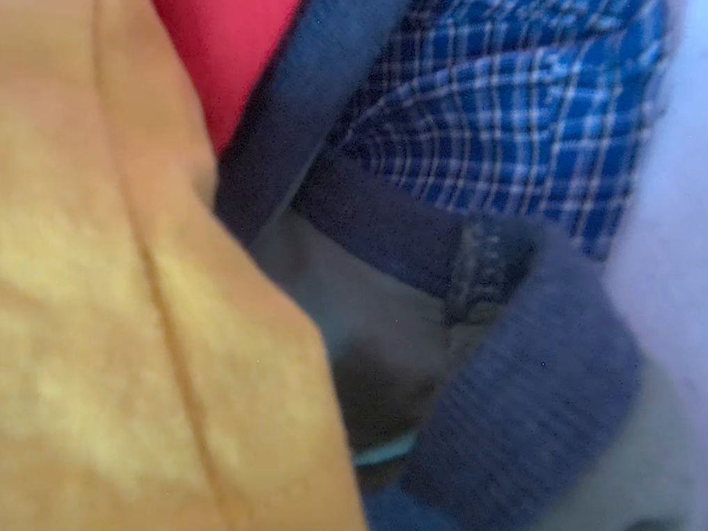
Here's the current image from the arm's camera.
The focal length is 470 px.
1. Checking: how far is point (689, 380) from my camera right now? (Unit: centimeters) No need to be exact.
7 cm
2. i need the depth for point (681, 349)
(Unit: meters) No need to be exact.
0.07 m
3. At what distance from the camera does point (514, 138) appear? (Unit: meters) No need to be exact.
0.09 m
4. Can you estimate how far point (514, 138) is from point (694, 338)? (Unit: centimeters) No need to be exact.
4 cm
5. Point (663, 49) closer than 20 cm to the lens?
Yep
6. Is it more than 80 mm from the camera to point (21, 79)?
Nope
